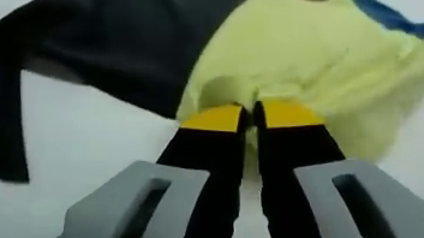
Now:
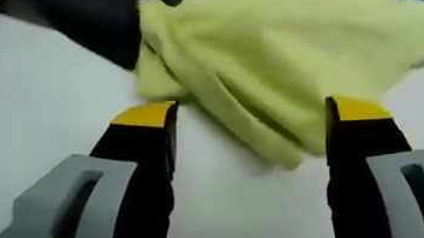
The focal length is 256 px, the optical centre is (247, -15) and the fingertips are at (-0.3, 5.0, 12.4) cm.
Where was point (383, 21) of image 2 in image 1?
[373, 54]
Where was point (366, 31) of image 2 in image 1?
[360, 66]
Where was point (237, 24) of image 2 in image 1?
[248, 71]
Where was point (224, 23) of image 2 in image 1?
[237, 72]
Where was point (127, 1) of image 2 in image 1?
[152, 54]
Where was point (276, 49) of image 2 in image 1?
[283, 93]
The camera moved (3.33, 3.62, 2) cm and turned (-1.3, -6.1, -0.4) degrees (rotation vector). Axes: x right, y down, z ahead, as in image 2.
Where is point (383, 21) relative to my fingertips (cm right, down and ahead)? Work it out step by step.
Match in image 1: (373, 54)
Lens distortion: too large to triangulate
Depth ≈ 19.7 cm
Right of the camera ≈ 11.8 cm
Down from the camera ≈ 3.1 cm
Offset = (right, down, depth) - fingertips = (11.8, 3.1, 19.7) - (-0.3, 5.0, 12.4) = (12.1, -1.9, 7.3) cm
Would closing now pinch that exact spot? no
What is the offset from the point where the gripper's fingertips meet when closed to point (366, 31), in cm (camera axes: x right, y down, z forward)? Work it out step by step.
Match in image 1: (360, 66)
Lens distortion: too large to triangulate
Depth ≈ 18.8 cm
Right of the camera ≈ 9.6 cm
Down from the camera ≈ 3.8 cm
Offset = (right, down, depth) - fingertips = (9.6, 3.8, 18.8) - (-0.3, 5.0, 12.4) = (9.9, -1.2, 6.4) cm
Would closing now pinch that exact spot? no
